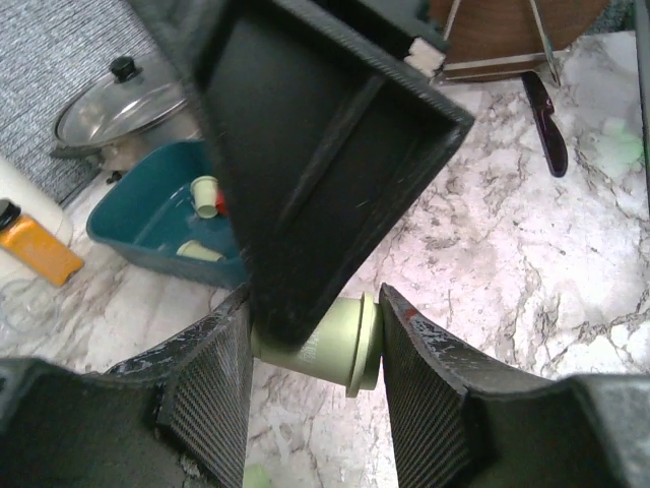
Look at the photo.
- In the actual world, point column 72, row 140 is how far from point column 461, row 74? Answer in cm. Digits only.
= 55.3
- Given point column 461, row 74 and point column 53, row 416, return the one farther from the camera.
= point column 461, row 74
- Relative to the camera, is point column 309, row 292 farther off than point column 166, row 216? Write 1 for yes and 0 for no.
= 0
- whats closer to the camera point column 404, row 467 or point column 136, row 199
= point column 404, row 467
- Distance of point column 72, row 140 from camera < 30 cm? Write 1 for yes and 0 for no.
= 0
- What is the true 3D distance from point column 166, row 216 to point column 309, row 292? Answer in cm. Digits only.
= 43.2
